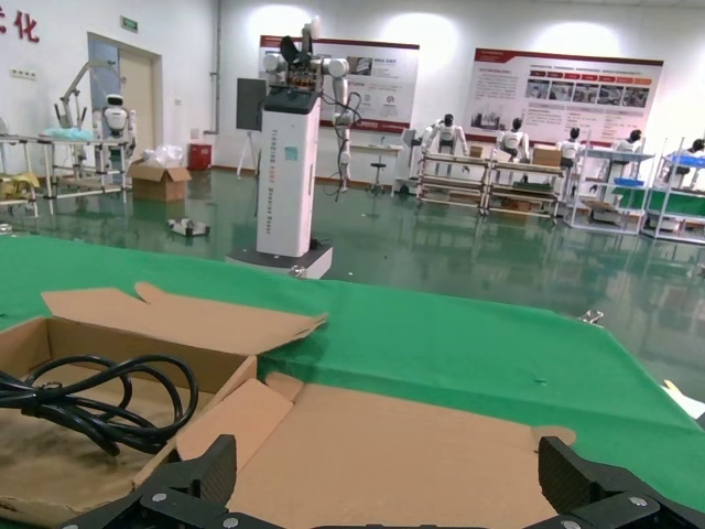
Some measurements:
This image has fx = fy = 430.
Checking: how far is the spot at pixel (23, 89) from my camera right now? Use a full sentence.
Looking through the camera, the spot at pixel (23, 89) is about 4.74 m away.
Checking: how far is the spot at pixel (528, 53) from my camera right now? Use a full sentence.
Looking through the camera, the spot at pixel (528, 53) is about 6.10 m away.
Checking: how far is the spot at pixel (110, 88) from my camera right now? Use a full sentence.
Looking through the camera, the spot at pixel (110, 88) is about 5.66 m away.
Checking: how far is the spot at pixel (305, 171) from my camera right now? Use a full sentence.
Looking through the camera, the spot at pixel (305, 171) is about 2.51 m away.
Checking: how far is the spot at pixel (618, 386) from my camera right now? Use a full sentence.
Looking through the camera, the spot at pixel (618, 386) is about 0.54 m away.
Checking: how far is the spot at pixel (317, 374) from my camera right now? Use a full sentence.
Looking through the camera, the spot at pixel (317, 374) is about 0.50 m away.
